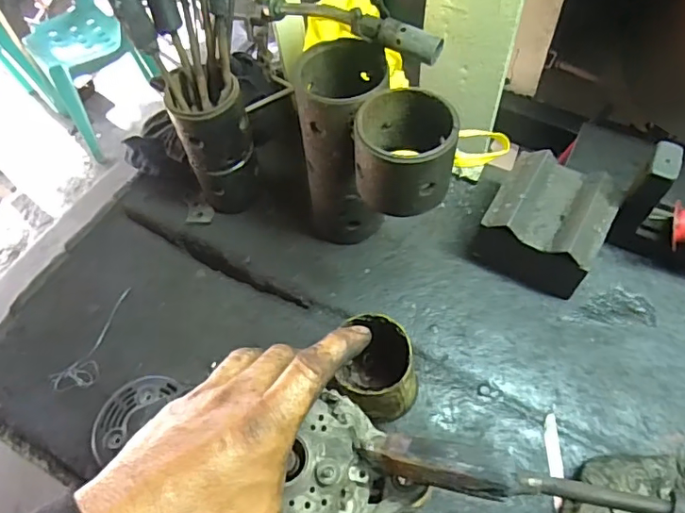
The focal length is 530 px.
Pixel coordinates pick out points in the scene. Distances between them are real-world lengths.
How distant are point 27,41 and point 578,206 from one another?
2.224 meters

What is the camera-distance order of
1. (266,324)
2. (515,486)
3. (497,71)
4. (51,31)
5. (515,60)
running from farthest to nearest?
(51,31)
(515,60)
(497,71)
(266,324)
(515,486)

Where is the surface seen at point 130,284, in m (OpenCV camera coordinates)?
(-0.256, 0.034, 0.645)

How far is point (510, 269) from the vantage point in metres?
0.623

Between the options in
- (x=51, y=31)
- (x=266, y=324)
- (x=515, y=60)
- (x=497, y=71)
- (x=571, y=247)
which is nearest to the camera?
(x=571, y=247)

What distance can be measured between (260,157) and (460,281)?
284 mm

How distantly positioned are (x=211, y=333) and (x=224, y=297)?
0.149 feet

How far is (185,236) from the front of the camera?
2.196 ft

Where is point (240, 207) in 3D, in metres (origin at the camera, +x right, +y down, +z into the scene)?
(-0.129, -0.061, 0.673)

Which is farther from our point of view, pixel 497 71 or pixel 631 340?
pixel 497 71

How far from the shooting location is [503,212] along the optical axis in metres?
0.571

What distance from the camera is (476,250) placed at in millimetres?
631

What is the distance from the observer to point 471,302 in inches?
24.16

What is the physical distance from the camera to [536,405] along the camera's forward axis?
549 mm

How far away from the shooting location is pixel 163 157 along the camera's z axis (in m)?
0.701

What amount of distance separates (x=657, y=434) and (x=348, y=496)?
37.3cm

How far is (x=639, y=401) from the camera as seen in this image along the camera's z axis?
21.36 inches

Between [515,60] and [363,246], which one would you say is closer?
[363,246]

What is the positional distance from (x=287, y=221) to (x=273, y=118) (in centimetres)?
12.7

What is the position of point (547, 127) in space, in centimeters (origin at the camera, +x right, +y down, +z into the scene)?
(41.8, -26.3, 108.6)

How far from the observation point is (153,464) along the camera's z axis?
0.845 feet

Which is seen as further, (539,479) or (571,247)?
(571,247)

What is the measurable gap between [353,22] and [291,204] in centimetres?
24.9
